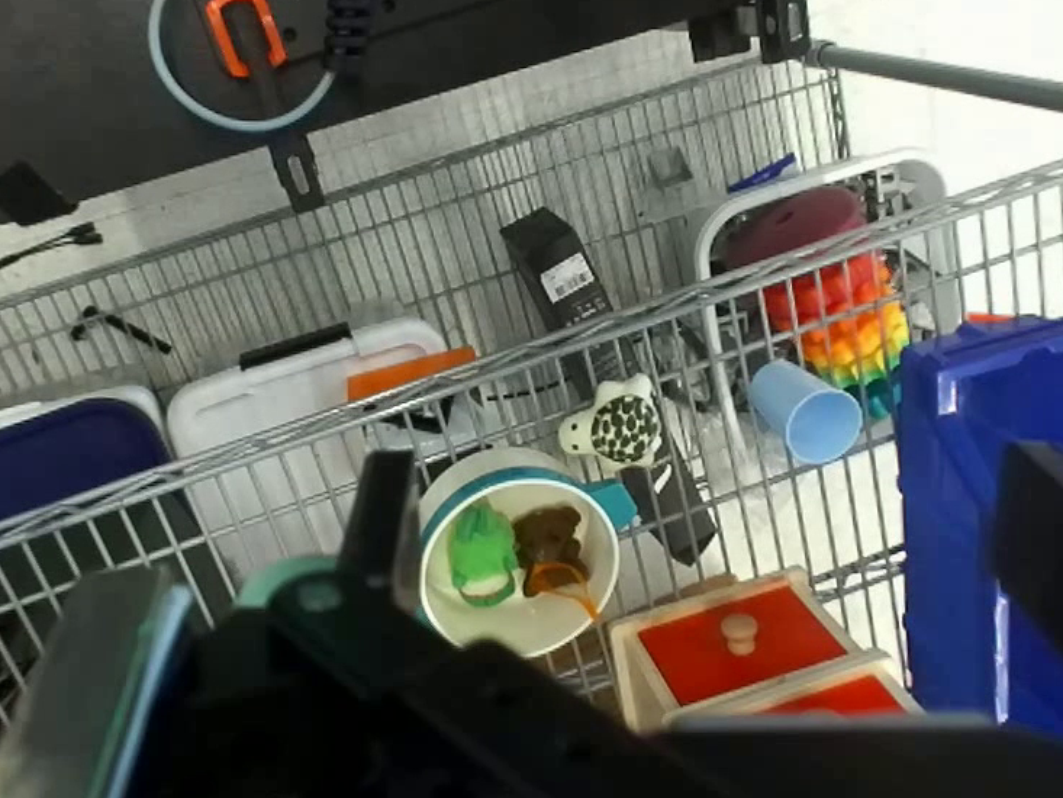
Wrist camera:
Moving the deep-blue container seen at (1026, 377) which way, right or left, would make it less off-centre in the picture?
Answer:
left
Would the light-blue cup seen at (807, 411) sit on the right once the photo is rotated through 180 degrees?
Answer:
no
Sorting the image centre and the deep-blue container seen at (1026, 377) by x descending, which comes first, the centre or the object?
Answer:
the object
